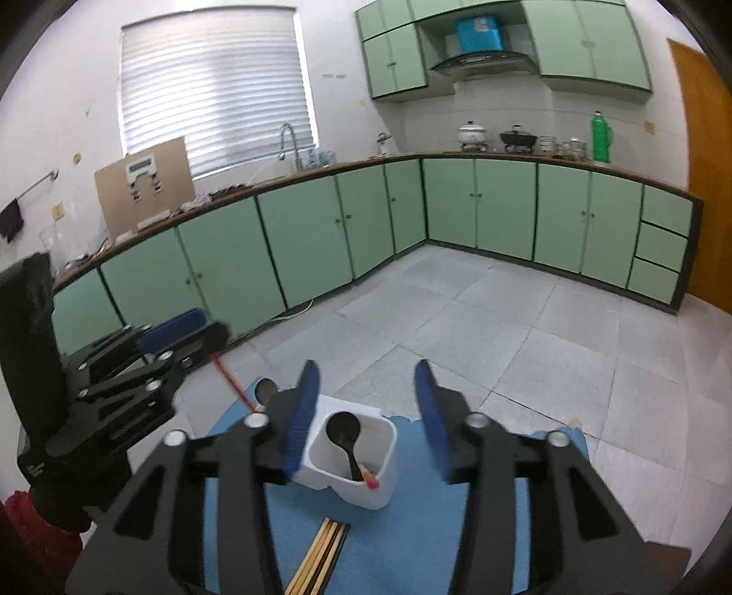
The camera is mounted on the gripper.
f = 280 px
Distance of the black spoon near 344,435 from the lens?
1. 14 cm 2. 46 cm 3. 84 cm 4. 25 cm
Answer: 4. 25 cm
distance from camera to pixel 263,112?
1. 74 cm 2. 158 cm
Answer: 2. 158 cm
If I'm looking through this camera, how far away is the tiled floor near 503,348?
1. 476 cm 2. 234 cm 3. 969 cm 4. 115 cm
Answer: 4. 115 cm
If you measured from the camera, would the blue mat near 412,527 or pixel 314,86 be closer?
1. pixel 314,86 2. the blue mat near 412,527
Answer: 2. the blue mat near 412,527
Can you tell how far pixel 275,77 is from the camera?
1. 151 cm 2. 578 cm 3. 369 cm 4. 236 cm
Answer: 1. 151 cm
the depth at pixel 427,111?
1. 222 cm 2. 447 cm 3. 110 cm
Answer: 1. 222 cm
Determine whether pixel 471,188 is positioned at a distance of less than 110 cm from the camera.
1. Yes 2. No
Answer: 2. No
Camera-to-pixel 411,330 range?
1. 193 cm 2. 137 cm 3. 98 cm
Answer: 2. 137 cm
